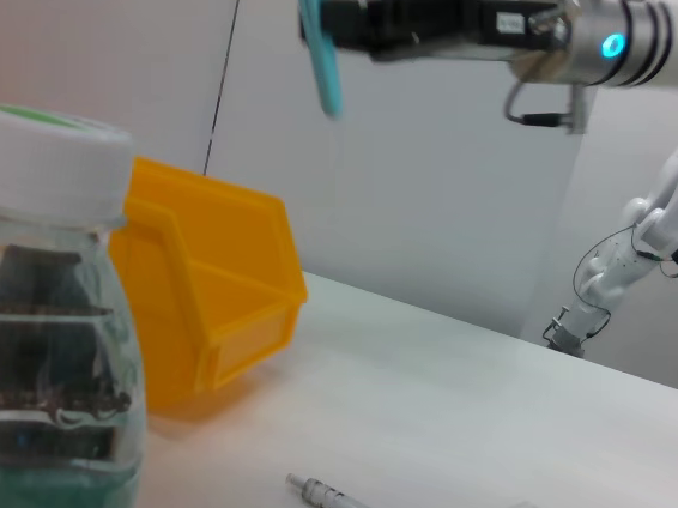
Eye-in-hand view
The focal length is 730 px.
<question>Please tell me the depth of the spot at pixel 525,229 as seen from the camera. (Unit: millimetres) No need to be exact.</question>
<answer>814</answer>
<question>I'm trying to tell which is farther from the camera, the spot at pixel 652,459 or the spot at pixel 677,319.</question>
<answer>spot at pixel 677,319</answer>
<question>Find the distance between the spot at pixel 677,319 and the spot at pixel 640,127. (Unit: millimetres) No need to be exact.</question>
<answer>576</answer>
